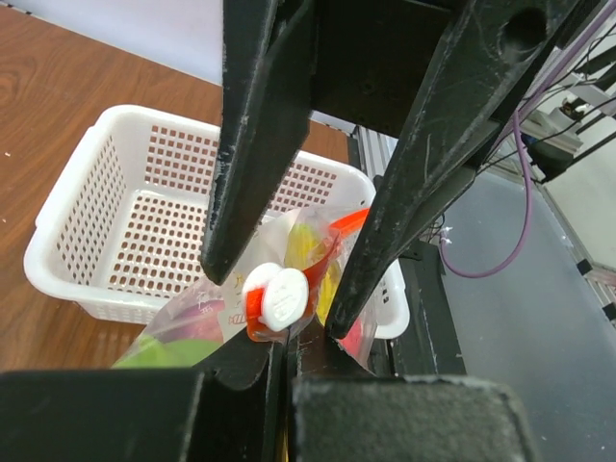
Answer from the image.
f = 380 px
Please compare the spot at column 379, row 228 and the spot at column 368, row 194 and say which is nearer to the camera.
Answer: spot at column 379, row 228
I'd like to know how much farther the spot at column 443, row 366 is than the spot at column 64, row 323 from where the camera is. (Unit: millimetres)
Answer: 136
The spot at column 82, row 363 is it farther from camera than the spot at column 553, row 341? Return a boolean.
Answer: false
